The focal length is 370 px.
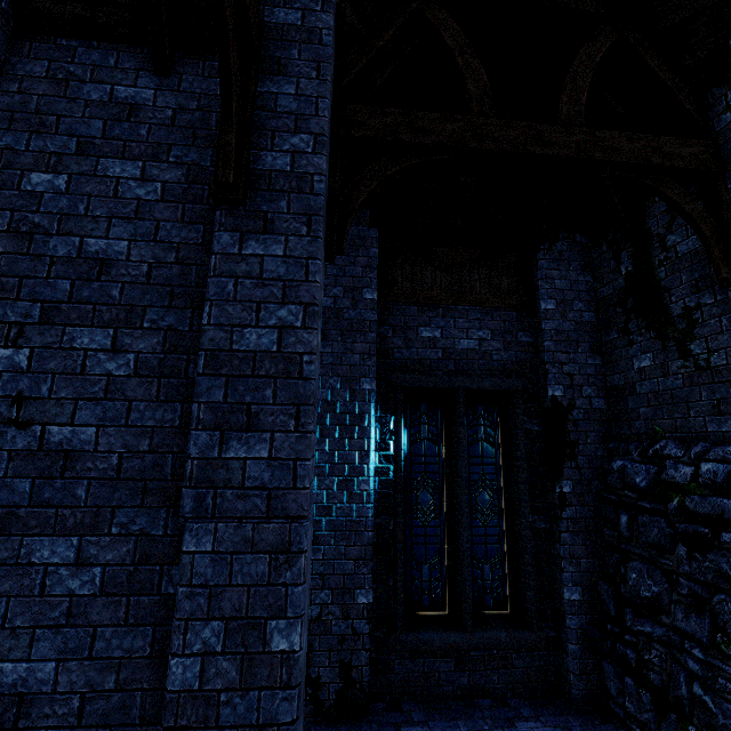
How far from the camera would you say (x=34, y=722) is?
7.53 feet

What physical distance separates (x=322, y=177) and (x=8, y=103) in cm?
283

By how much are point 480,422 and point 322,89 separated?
17.1 feet

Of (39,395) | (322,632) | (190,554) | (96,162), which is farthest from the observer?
(322,632)

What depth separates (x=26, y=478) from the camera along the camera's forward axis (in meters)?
2.57

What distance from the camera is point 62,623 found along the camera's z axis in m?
2.41

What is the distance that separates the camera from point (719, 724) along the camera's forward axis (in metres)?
3.58

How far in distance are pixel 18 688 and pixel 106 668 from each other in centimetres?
52

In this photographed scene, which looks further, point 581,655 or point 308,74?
point 581,655

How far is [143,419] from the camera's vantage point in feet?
8.92

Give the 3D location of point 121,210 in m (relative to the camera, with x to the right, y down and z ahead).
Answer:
(-2.03, -1.29, 3.04)

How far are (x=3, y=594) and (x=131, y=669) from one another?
984 mm

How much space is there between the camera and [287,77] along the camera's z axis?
3.12 metres

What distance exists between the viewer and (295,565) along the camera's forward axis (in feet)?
7.68

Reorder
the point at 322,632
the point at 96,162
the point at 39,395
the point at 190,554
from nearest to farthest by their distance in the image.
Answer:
the point at 190,554
the point at 39,395
the point at 96,162
the point at 322,632

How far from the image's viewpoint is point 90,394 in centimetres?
272

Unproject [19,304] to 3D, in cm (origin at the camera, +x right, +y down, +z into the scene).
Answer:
(-265, -47, 281)

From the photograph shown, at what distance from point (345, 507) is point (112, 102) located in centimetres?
522

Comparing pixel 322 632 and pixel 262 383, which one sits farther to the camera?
pixel 322 632

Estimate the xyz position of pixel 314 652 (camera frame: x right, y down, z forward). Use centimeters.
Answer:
(-68, 383, 487)

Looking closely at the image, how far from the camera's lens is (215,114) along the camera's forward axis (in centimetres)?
331

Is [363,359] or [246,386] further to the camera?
[363,359]

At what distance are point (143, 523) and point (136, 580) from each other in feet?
1.20
